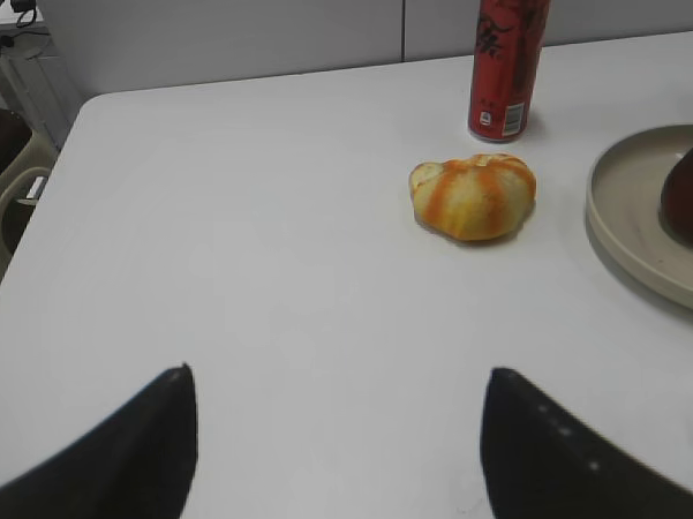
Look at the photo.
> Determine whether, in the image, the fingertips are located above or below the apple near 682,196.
Below.
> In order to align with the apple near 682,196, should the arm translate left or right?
right
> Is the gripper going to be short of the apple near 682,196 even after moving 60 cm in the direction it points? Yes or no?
No.
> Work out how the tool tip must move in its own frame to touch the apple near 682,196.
Right 25.5 cm, down 3.1 cm, forward 30.6 cm.
